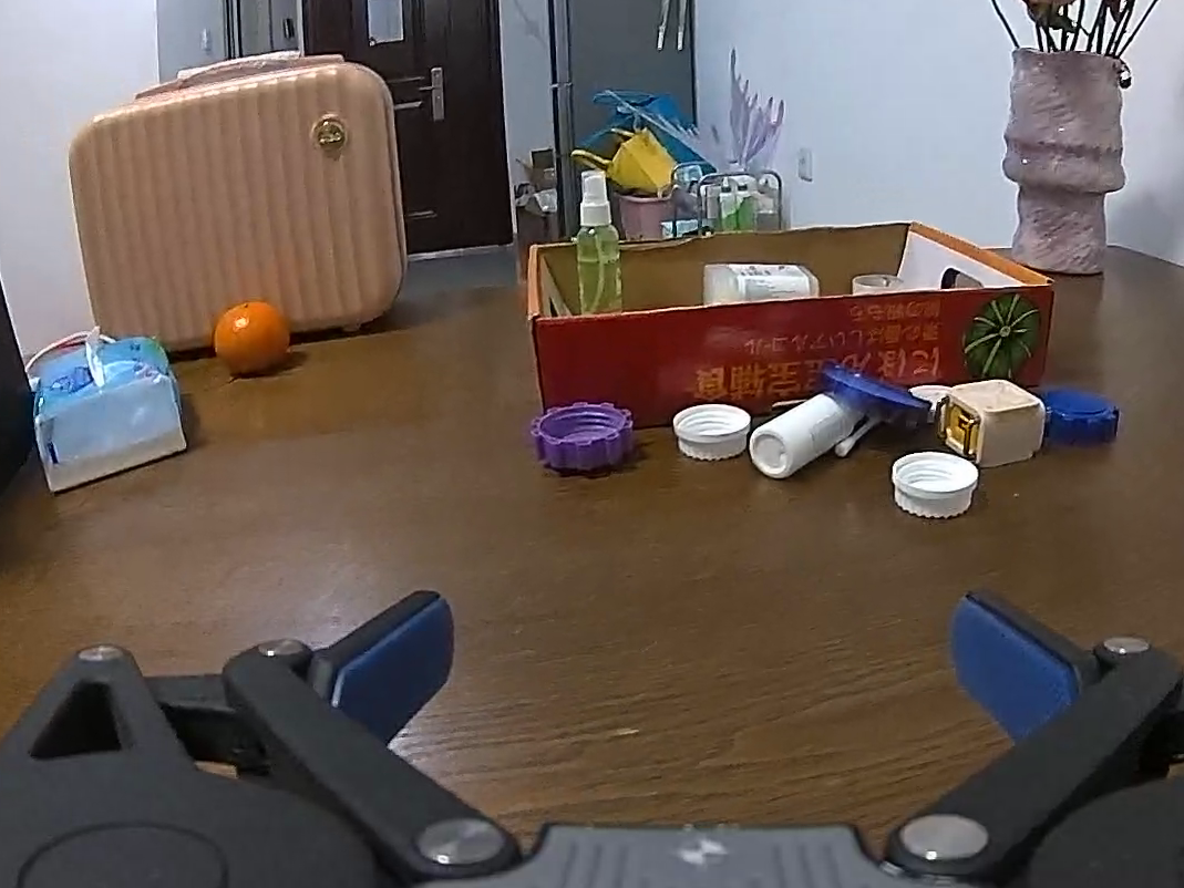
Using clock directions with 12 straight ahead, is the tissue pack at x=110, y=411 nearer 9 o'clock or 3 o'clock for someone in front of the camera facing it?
3 o'clock

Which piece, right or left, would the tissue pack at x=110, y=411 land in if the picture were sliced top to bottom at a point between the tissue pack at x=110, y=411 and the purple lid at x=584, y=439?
left

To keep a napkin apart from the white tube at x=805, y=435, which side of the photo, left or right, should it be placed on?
left

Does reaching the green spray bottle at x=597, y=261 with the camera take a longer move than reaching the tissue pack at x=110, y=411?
yes

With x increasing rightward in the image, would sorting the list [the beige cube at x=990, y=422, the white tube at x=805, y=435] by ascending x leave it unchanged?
no

